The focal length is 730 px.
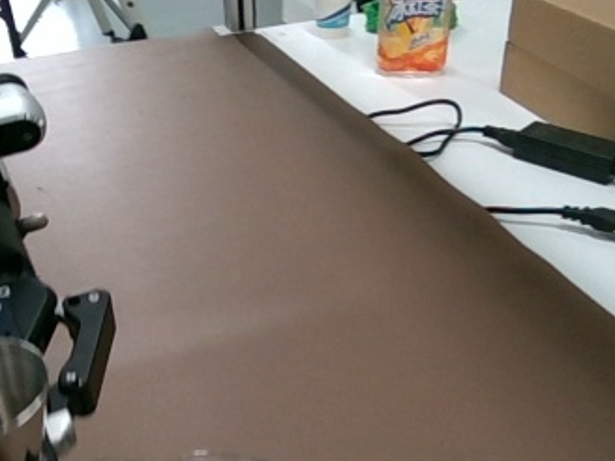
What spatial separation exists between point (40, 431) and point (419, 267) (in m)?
0.42

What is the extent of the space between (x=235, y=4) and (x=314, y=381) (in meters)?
0.85

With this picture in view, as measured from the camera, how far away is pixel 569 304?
1.952 ft

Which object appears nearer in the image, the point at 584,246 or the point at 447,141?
the point at 584,246

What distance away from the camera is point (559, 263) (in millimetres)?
654

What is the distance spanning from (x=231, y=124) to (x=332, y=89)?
0.589 feet

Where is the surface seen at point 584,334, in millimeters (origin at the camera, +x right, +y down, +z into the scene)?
(208, 79, 563)

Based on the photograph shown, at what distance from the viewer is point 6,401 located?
0.863ft

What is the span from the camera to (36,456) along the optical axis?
0.880 ft

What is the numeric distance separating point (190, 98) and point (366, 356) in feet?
1.82

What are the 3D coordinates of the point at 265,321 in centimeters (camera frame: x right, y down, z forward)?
(-3.4, 7.2, 57.3)

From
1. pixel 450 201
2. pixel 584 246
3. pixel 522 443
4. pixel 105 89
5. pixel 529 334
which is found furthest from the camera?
pixel 105 89

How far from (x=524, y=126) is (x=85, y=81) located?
0.60m

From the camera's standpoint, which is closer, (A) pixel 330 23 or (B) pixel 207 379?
(B) pixel 207 379

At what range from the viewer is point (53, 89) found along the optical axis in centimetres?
102.2

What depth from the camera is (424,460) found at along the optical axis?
1.492 ft

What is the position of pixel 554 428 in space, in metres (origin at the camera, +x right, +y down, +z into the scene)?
(0.160, 0.129, 0.479)

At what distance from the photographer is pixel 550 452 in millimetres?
461

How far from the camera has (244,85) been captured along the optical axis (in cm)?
101.7

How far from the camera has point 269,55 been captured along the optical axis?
1.13 metres

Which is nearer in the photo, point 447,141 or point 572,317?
point 572,317

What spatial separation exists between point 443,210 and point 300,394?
291 millimetres

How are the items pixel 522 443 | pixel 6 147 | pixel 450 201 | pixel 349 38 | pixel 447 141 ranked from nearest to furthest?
1. pixel 6 147
2. pixel 522 443
3. pixel 450 201
4. pixel 447 141
5. pixel 349 38
